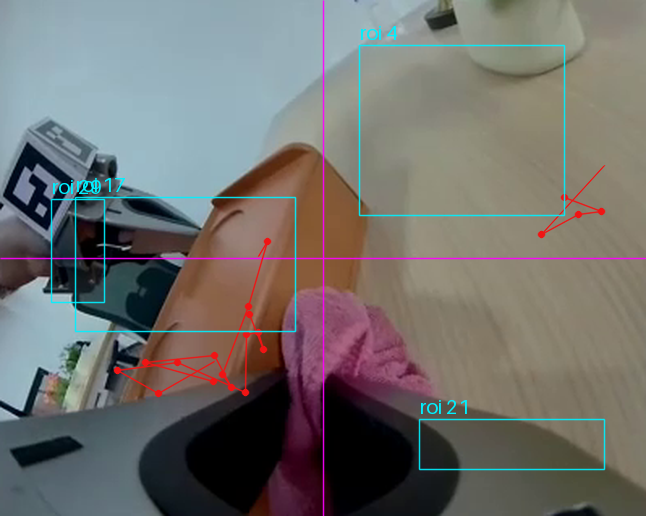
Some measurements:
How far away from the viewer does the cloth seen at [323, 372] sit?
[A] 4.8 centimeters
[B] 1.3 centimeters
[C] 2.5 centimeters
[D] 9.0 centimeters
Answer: [D] 9.0 centimeters
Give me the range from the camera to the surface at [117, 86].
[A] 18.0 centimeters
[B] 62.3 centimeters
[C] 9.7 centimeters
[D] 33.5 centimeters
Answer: [B] 62.3 centimeters
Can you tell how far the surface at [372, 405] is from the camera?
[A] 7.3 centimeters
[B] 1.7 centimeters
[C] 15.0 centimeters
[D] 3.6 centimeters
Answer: [A] 7.3 centimeters
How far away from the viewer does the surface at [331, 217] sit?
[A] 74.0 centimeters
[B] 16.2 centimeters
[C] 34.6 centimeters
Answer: [B] 16.2 centimeters
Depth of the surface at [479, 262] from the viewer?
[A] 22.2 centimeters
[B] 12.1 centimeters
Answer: [B] 12.1 centimeters
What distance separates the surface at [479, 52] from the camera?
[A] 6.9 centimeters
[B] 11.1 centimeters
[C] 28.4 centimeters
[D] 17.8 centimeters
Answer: [D] 17.8 centimeters
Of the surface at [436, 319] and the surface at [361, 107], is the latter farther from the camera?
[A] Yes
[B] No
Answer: [A] Yes
